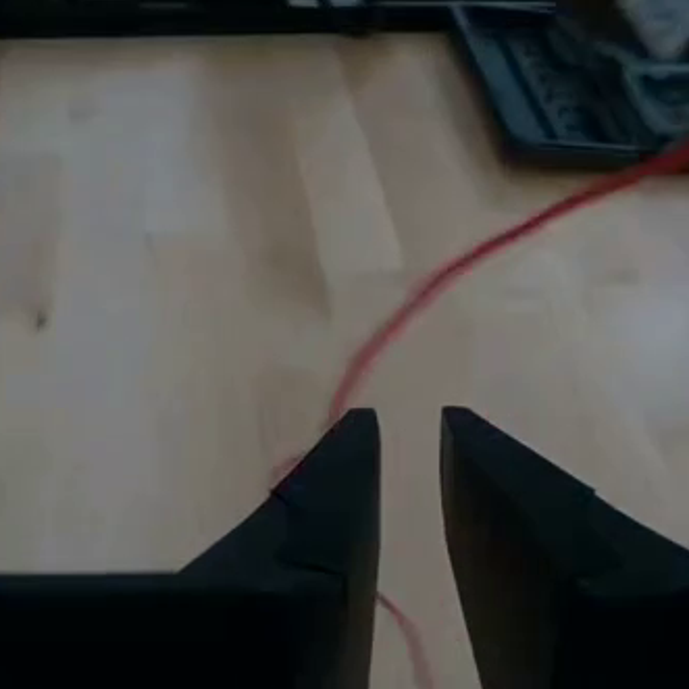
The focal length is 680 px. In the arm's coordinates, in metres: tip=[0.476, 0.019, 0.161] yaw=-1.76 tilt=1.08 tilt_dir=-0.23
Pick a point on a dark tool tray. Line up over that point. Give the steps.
Dark tool tray: at (592, 107)
Spot straight below the gripper: (340, 683)
Offset right in the picture ≈ 0.157 m
Offset up in the picture ≈ 0.332 m
Picture right, in the arm's axes = (cos(yaw), sin(yaw)) = (cos(-1.76), sin(-1.76)) = (-0.188, -0.982)
Picture up, in the arm's axes = (-sin(yaw), cos(yaw)) = (0.982, -0.188)
Move = offset right × picture right + offset up × picture up = 0.157 × (-0.188, -0.982) + 0.332 × (0.982, -0.188) = (0.297, -0.217) m
Goal = tip + move = (0.476, 0.019) + (0.297, -0.217) = (0.773, -0.198) m
Distance to move = √(0.297² + (-0.217)²) = 0.368 m
Lined up before moving (within 0.02 m)? 0.368 ≥ 0.02, so no
